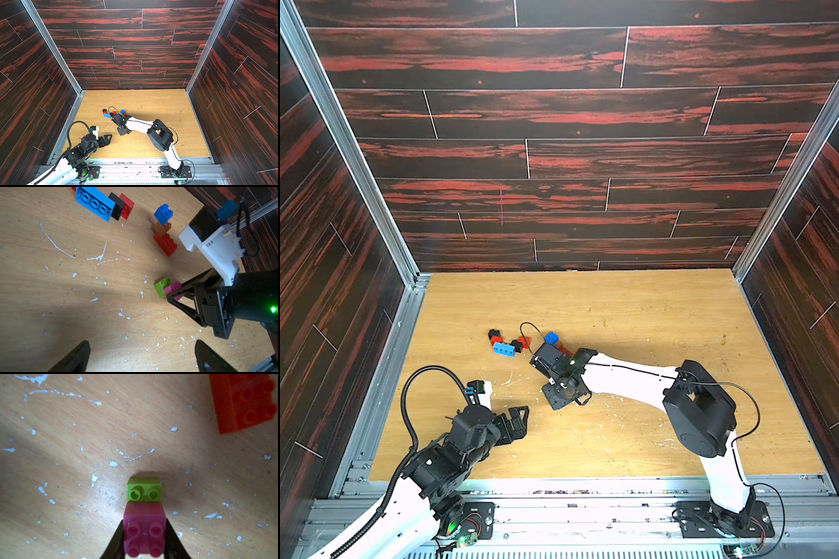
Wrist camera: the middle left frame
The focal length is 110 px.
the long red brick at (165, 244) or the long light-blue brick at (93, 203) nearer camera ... long light-blue brick
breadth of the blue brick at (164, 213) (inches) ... 1.5
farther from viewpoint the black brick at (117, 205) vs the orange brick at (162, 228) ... orange brick
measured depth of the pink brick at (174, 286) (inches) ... 8.0
